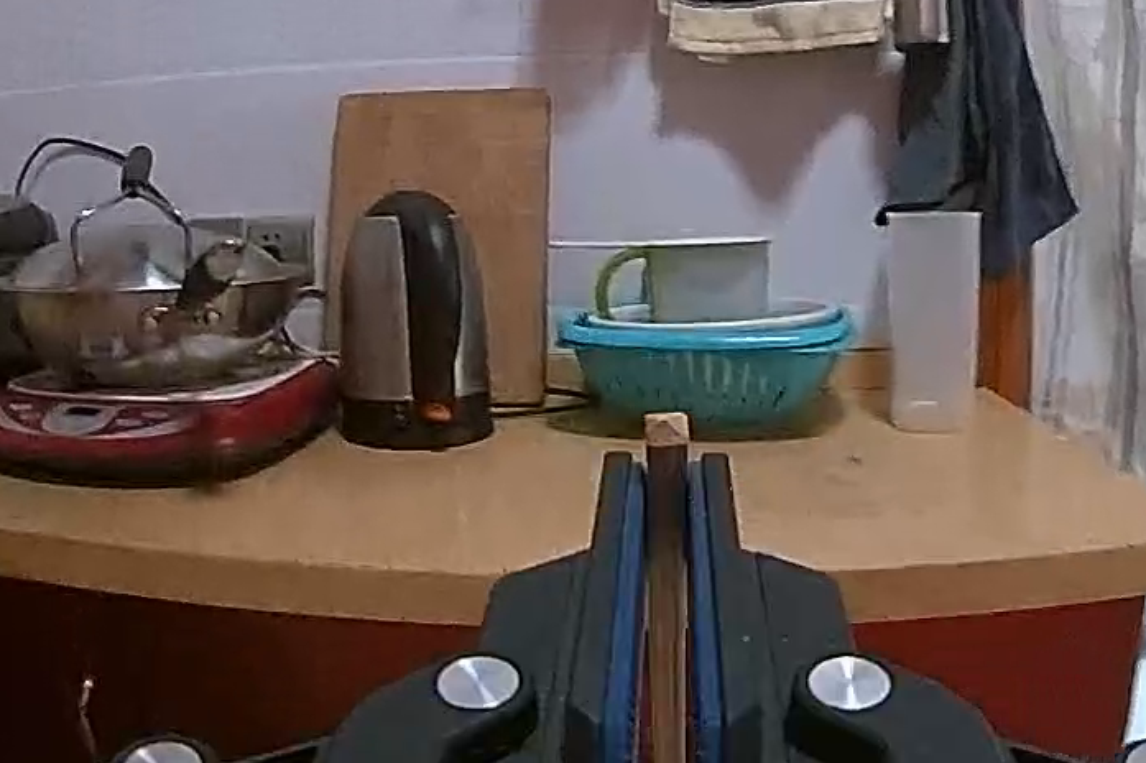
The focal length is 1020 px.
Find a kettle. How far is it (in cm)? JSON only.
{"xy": [406, 283], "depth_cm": 88.2}
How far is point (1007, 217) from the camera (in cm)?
106.0
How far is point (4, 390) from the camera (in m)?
0.79
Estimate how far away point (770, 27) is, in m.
1.07
